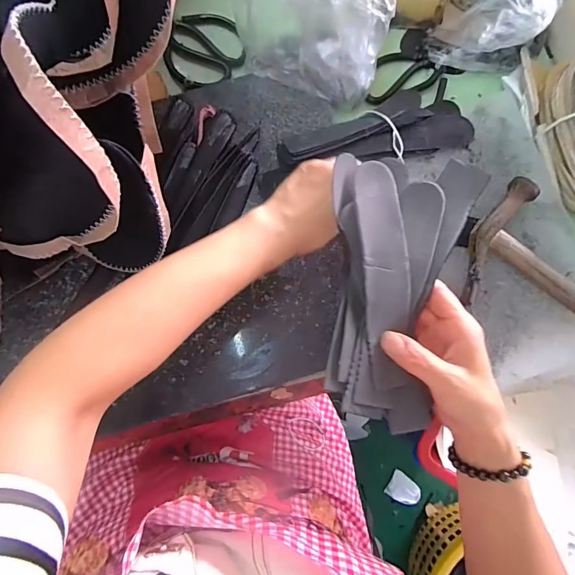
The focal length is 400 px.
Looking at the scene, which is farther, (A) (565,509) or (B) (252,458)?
(A) (565,509)

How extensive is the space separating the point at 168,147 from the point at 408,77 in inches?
11.61

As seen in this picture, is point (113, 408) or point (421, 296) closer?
point (421, 296)

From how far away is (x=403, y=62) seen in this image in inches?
18.96

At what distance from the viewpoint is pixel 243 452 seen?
0.471 m

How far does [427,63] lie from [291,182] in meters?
0.264

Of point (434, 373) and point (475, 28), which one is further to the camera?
point (475, 28)

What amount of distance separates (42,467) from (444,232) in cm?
31.5

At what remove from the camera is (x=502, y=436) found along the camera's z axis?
29.7 centimetres

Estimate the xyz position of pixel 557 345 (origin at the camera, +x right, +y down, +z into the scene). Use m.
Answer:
(0.273, 0.059, 0.402)

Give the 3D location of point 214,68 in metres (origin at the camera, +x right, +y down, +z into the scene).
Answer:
(-0.089, -0.265, 0.480)

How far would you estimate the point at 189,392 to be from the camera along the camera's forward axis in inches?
15.35

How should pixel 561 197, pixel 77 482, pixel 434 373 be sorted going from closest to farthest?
pixel 77 482, pixel 434 373, pixel 561 197

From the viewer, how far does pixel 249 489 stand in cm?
41.2

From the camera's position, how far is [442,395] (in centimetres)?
29.6

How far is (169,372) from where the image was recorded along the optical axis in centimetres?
39.3

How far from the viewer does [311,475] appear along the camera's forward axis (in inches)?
18.23

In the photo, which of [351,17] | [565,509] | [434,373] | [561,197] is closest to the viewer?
[434,373]

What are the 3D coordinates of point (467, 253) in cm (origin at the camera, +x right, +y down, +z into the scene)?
(18.6, -3.5, 41.1)

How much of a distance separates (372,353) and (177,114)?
0.331 m

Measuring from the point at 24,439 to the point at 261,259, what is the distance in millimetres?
196

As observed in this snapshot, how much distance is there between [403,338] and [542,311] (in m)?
0.195

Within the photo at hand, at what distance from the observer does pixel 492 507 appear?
0.326 metres
